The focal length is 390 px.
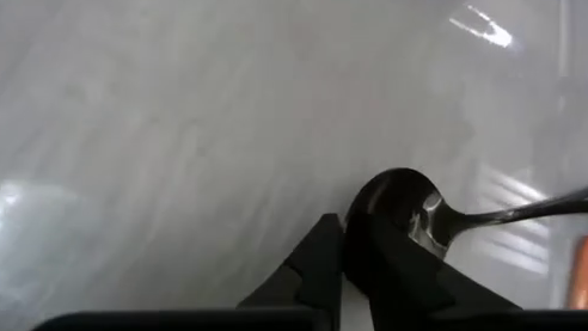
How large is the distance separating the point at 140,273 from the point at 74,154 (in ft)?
0.104

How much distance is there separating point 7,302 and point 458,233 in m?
0.122

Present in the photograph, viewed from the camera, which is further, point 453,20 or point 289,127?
point 453,20

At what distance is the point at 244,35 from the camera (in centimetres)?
11.5

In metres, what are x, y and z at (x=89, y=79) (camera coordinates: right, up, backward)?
(-0.050, 0.021, -0.097)

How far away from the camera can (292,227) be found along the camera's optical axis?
10.8 cm

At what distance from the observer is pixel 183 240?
0.319 ft

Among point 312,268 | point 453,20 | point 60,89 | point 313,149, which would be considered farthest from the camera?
point 453,20

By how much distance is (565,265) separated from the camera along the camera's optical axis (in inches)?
5.71

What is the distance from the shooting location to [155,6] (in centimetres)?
10.7

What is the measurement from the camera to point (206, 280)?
0.097 m

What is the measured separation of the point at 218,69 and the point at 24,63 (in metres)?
0.045

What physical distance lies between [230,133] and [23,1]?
5.8 centimetres

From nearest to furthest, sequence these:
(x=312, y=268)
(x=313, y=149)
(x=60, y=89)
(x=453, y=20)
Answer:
1. (x=312, y=268)
2. (x=60, y=89)
3. (x=313, y=149)
4. (x=453, y=20)

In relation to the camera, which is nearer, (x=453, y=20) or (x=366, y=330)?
(x=366, y=330)

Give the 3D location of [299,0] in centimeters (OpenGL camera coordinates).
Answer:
(0.2, 5.3, -12.4)

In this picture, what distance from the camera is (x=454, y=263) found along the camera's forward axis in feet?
0.417

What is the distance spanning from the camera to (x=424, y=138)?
131mm

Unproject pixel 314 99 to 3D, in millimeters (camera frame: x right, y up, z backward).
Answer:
(7, 20, -118)

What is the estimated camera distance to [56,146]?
0.301ft

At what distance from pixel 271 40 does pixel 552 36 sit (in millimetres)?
137

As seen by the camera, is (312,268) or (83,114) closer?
(312,268)

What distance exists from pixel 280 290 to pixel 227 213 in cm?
4.2
